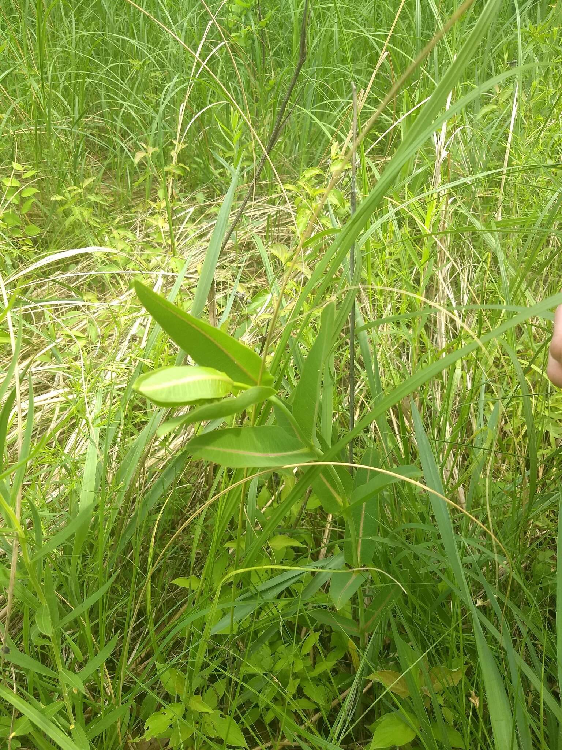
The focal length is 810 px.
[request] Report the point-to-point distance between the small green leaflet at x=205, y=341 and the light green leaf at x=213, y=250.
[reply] Measured in 3D, the distance from the small green leaflet at x=205, y=341 to the light green leaf at x=213, y=250 is 10.0 inches.
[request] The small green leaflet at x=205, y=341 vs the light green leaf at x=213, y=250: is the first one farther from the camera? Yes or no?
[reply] No.
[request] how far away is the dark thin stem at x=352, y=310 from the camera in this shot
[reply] The z-distance from the camera to the dark thin stem at x=352, y=310 is 32.8 inches.
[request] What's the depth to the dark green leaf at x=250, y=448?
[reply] From where the picture was taken, the dark green leaf at x=250, y=448 is about 22.6 inches away.
